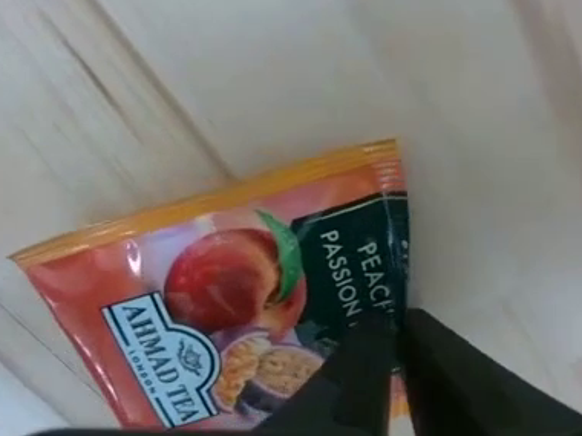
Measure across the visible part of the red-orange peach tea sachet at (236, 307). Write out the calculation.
Physical span ≈ 6.6 cm
Endpoints: (81, 355), (406, 255)
Span in pixels = √((406 − 81)² + (355 − 255)²) = 340 px
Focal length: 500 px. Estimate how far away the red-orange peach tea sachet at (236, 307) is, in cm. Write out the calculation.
Distance from the camera = focal length × physical span ÷ span in pixels = 500 × 6.6 ÷ 340 = 9.7 cm
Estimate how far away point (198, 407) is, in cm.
10.3
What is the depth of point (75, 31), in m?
0.082
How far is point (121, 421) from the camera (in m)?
0.104
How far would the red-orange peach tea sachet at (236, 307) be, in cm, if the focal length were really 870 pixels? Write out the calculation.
Distance from the camera = focal length × physical span ÷ span in pixels = 870 × 6.6 ÷ 340 = 16.9 cm
